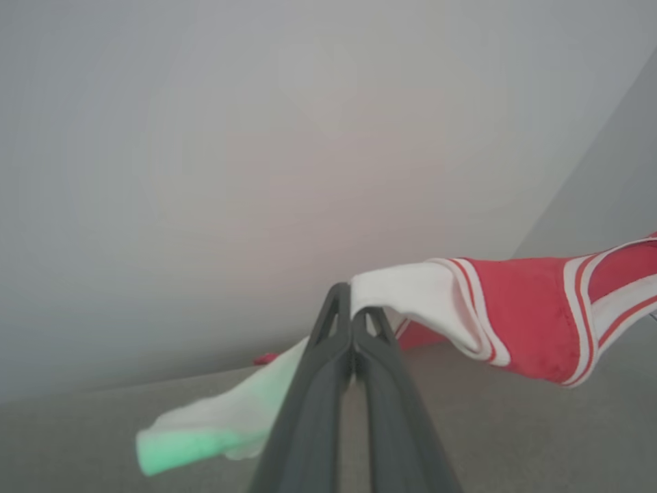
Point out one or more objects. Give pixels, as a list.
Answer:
- garment [527,315]
- wall [192,137]

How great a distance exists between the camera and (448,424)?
0.336m

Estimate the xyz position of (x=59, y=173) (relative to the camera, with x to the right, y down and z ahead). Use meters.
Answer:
(-0.250, -0.068, 0.325)

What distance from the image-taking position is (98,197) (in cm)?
34.7

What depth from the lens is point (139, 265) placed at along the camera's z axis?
1.328ft

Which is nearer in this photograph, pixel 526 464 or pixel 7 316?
pixel 526 464

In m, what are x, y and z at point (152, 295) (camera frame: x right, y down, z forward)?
(-0.217, 0.060, 0.434)

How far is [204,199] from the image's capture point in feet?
1.212

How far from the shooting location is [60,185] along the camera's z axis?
13.07 inches

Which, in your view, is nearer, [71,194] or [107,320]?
[71,194]

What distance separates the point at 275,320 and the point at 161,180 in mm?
250

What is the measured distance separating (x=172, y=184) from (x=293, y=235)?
14.1 centimetres

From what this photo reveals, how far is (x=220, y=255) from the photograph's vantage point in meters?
0.417

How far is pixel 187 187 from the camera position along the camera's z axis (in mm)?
358

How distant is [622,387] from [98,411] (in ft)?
2.025

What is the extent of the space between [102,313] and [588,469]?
1.888 ft

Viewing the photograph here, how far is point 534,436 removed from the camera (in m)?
0.344

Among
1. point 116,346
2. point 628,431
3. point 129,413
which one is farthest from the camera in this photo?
point 116,346
